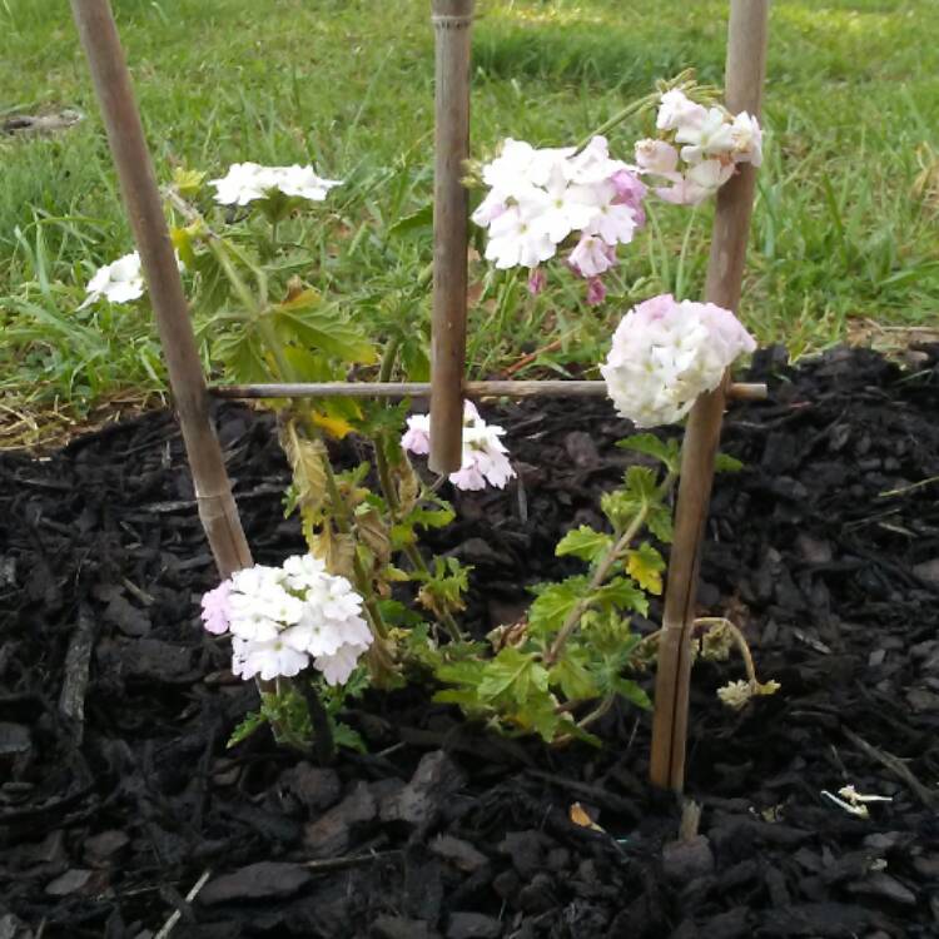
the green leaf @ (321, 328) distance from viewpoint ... 74cm
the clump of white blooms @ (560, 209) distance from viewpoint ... 66cm
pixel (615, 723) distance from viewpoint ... 86cm
